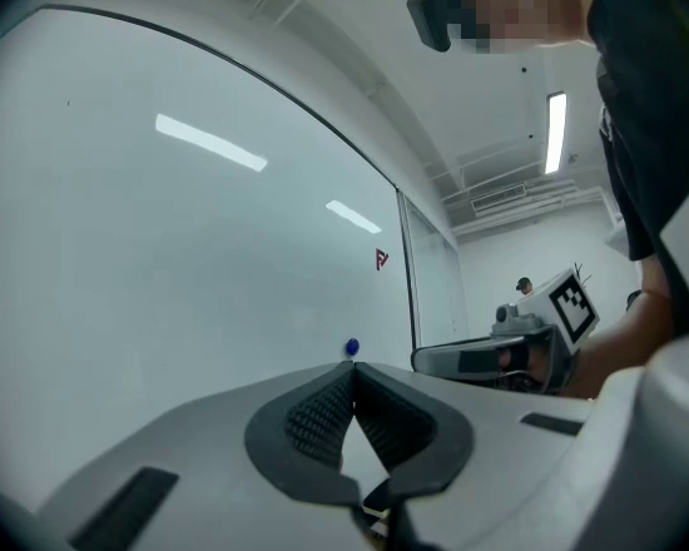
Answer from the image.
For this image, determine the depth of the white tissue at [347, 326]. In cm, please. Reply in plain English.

I can't see the white tissue here.

